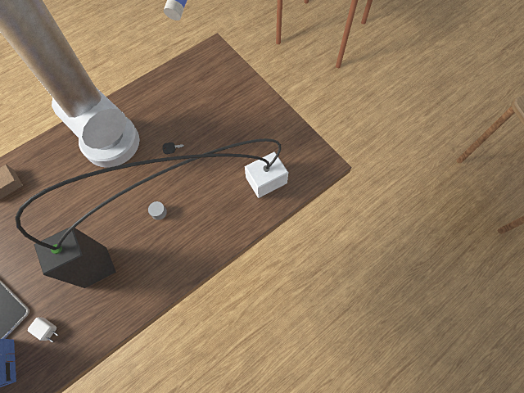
sensor-to-spot at pixel 413,116 distance: 187.7 centimetres
front-most of the spot at pixel 301,343, the charger located at 42,329: the charger located at 42,329
measured depth of the cylinder located at 157,210: 71.8 centimetres
the spot at pixel 88,264 depth from viewpoint: 60.2 centimetres
the spot at pixel 35,90 camera depth: 197.4 centimetres
the charger located at 42,329 ↔ the cylinder located at 157,210 distance: 28.6 centimetres
sensor-to-spot at pixel 48,79 distance: 56.4 centimetres
